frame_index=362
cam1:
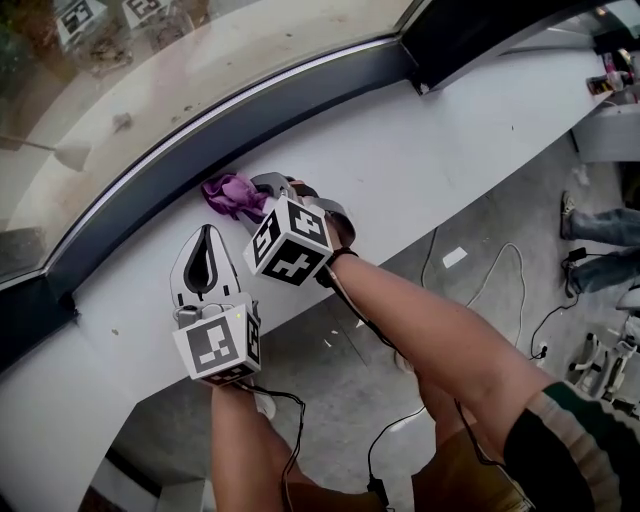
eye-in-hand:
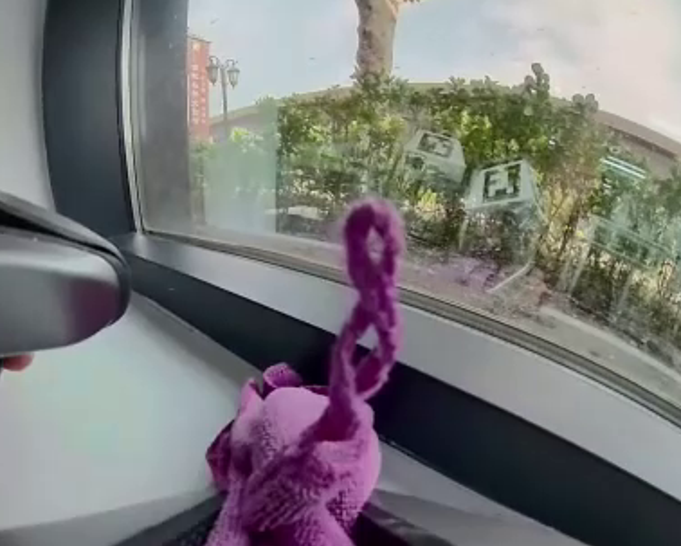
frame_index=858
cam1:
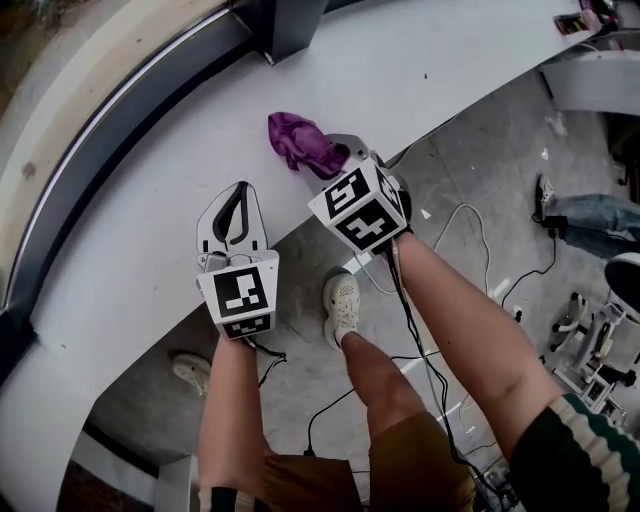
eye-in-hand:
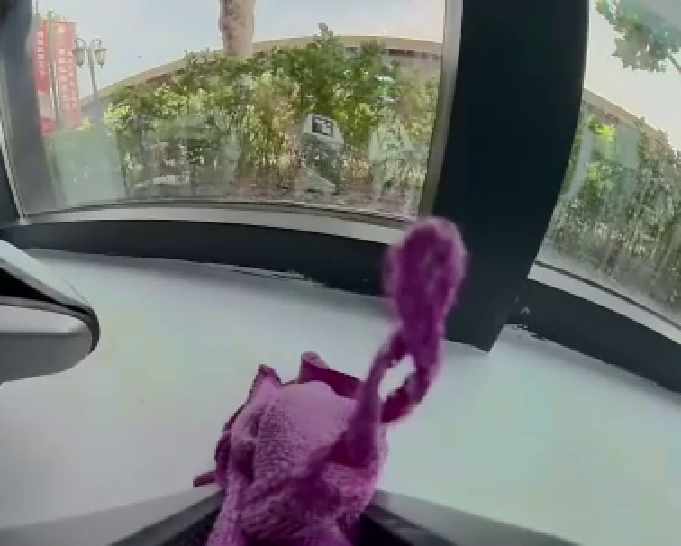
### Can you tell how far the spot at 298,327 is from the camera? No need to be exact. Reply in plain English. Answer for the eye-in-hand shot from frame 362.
0.14 metres from the camera.

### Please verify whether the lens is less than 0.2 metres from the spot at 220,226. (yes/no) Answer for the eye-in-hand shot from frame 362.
no

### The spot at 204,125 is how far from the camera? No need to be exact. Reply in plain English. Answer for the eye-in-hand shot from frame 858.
0.32 metres or so.

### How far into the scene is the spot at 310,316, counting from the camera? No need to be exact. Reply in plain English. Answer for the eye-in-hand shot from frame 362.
Roughly 0.15 metres.

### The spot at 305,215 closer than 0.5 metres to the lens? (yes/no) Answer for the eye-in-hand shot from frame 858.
yes

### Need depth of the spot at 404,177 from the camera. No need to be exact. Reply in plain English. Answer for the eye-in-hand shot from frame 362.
About 0.20 metres.

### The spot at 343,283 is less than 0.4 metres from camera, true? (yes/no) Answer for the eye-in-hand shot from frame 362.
yes

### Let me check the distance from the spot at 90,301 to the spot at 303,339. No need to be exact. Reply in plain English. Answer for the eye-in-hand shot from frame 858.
That's roughly 0.23 metres.

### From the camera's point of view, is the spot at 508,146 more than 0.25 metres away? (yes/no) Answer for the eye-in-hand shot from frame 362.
no

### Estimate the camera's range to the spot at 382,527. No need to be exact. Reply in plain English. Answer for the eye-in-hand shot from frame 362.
That's 0.06 metres.

